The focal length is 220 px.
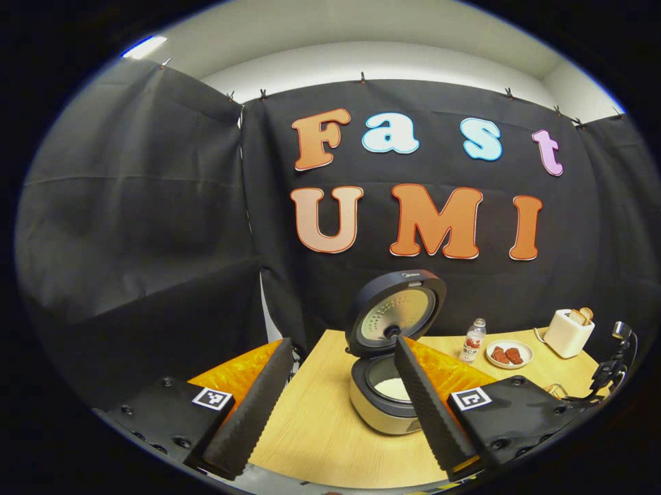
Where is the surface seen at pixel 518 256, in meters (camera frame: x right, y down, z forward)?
(0.787, 0.038, 0.676)

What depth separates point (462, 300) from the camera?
77.9 cm

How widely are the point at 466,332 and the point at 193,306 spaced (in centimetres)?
112.2

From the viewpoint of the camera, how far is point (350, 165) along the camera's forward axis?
84.3 cm

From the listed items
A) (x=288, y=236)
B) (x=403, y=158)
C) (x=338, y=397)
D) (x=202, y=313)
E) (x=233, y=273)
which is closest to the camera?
(x=338, y=397)

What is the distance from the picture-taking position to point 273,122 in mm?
904

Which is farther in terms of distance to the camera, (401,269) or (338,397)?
(401,269)

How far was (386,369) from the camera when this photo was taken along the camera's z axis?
47.8 centimetres

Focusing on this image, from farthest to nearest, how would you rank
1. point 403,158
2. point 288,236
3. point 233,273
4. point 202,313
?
1. point 288,236
2. point 233,273
3. point 403,158
4. point 202,313

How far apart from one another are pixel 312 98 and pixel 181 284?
1.069m

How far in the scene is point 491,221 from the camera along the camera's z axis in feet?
2.303

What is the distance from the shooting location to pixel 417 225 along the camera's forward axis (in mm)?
793

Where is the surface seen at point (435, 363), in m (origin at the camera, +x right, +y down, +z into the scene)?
(0.059, 0.075, 0.098)

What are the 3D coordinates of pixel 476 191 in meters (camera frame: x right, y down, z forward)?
(0.571, -0.254, 0.700)

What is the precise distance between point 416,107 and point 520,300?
3.556ft

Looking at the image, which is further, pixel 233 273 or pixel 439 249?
pixel 233 273

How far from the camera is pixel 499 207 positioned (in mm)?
681

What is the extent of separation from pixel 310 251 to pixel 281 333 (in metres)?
0.585

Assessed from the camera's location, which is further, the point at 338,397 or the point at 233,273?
the point at 233,273

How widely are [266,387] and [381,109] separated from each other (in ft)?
3.452

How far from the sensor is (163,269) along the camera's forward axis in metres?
0.546

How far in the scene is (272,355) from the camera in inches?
4.78

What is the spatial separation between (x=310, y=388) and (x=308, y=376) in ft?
0.204
